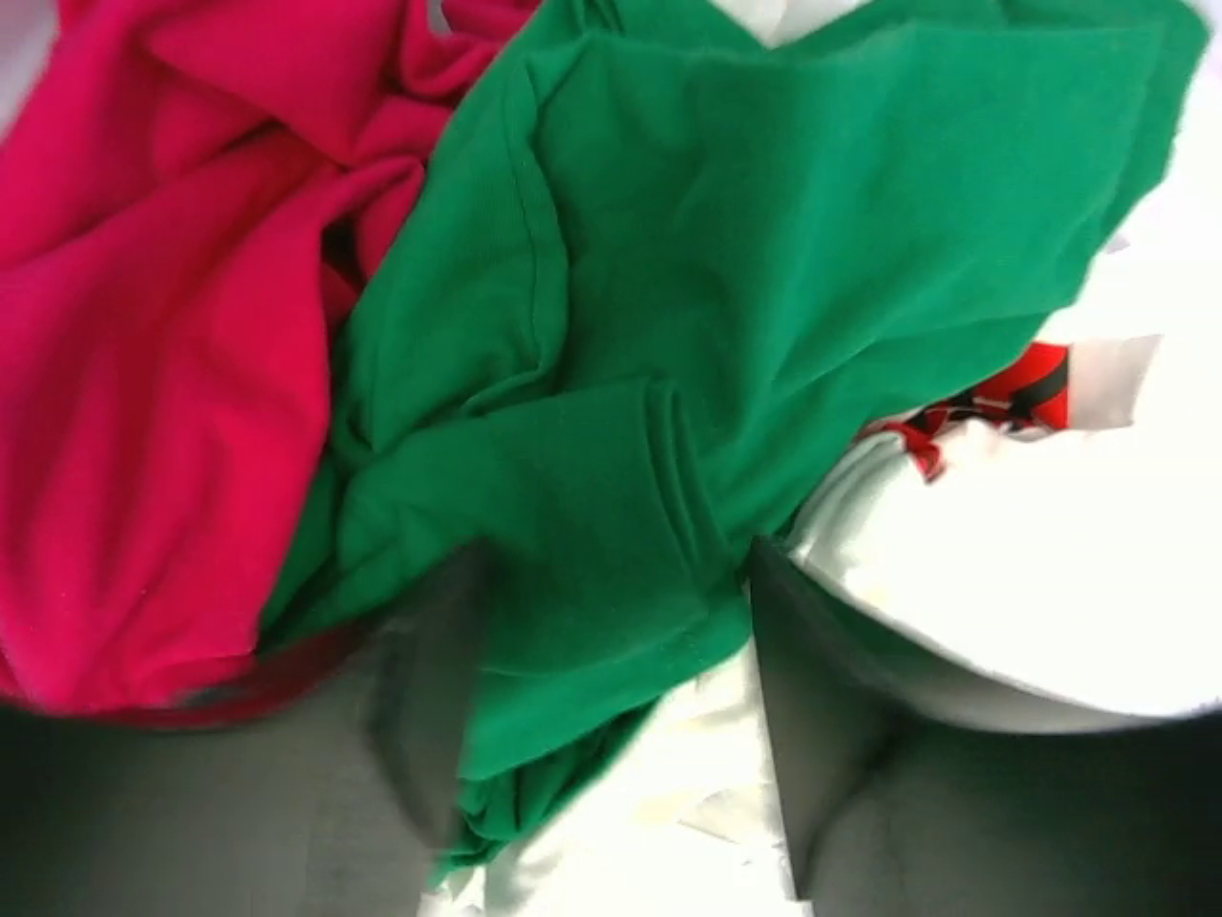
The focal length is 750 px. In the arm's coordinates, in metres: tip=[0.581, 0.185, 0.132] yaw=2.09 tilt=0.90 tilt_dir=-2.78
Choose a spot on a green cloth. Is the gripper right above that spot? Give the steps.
Green cloth: at (694, 253)
Going straight down, the gripper lands at: (613, 555)
Offset right in the image ≈ 0.012 m
Offset up in the image ≈ 0.057 m
Image right, in the arm's axes = (cos(yaw), sin(yaw)) = (cos(2.09), sin(2.09)) = (-0.496, 0.868)
Image up, in the arm's axes = (-sin(yaw), cos(yaw)) = (-0.868, -0.496)
Move = offset right * image right + offset up * image up = 0.012 * (-0.496, 0.868) + 0.057 * (-0.868, -0.496) = (-0.055, -0.018) m
Target = tip + move = (0.581, 0.185) + (-0.055, -0.018) = (0.526, 0.167) m
Length of the move = sqrt((-0.055)^2 + (-0.018)^2) = 0.058 m
Lined up (within 0.02 m)? 0.058 >= 0.02, so no
